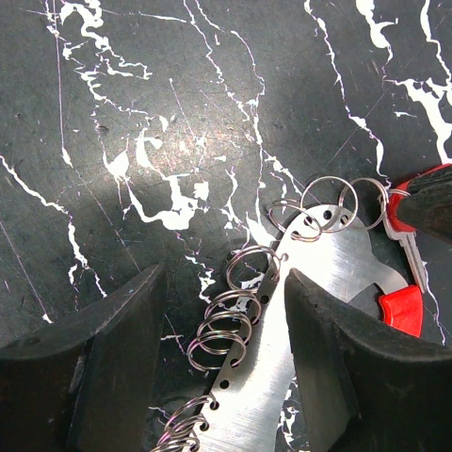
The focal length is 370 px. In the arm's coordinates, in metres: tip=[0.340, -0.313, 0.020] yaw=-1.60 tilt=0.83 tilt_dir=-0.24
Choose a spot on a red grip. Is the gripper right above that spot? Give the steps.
Red grip: pixel (402, 305)
Spot straight below the gripper: (219, 272)
Offset right in the image ~ 0.085 m
Offset up in the image ~ -0.018 m
Image right, in the arm's axes = (cos(yaw), sin(yaw)) = (cos(-1.60), sin(-1.60)) = (-0.029, -1.000)
Image up, in the arm's axes = (-sin(yaw), cos(yaw)) = (1.000, -0.029)
Move = offset right * image right + offset up * image up = 0.085 * (-0.029, -1.000) + (-0.018) * (1.000, -0.029) = (-0.020, -0.084) m
Target = tip + move = (0.340, -0.313) + (-0.020, -0.084) = (0.320, -0.397) m
Length of the move = sqrt((-0.020)**2 + (-0.084)**2) = 0.086 m
Lined up (within 0.02 m)? 0.086 >= 0.02, so no
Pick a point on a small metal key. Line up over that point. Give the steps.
Small metal key: pixel (407, 240)
Spot straight below the gripper: (219, 272)
Offset right in the image ~ 0.089 m
Offset up in the image ~ 0.012 m
Image right, in the arm's axes = (cos(yaw), sin(yaw)) = (cos(-1.60), sin(-1.60)) = (-0.029, -1.000)
Image up, in the arm's axes = (-sin(yaw), cos(yaw)) = (1.000, -0.029)
Move = offset right * image right + offset up * image up = 0.089 * (-0.029, -1.000) + 0.012 * (1.000, -0.029) = (0.009, -0.089) m
Target = tip + move = (0.340, -0.313) + (0.009, -0.089) = (0.349, -0.402) m
Length of the move = sqrt(0.009**2 + (-0.089)**2) = 0.089 m
Lined up before moving (within 0.02 m)? 0.089 >= 0.02, so no
